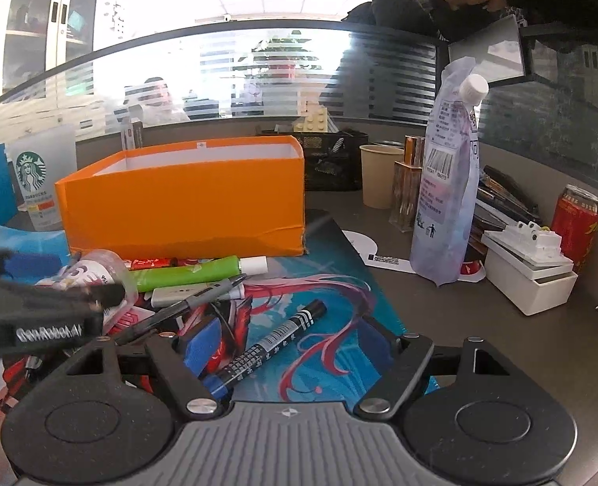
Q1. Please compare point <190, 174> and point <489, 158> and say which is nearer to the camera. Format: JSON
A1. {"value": "point <190, 174>"}

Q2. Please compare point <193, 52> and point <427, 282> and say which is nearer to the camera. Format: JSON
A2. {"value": "point <427, 282>"}

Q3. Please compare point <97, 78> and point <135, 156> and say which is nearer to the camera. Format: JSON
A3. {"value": "point <135, 156>"}

